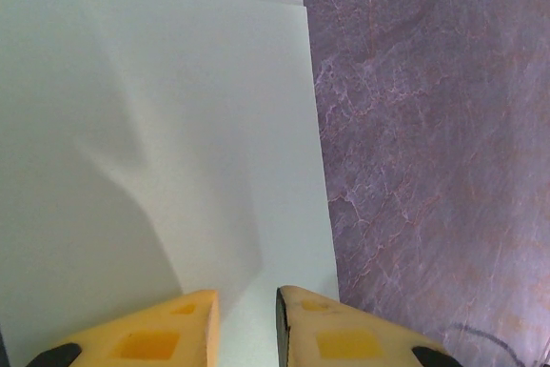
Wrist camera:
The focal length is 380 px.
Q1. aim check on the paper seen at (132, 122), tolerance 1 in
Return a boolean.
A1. False

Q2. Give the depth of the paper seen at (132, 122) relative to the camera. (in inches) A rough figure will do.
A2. 3

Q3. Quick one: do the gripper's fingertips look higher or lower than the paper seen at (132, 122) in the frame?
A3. Lower

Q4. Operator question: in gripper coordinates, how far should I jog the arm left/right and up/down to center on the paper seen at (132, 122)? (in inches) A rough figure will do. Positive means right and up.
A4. [-1, 2]

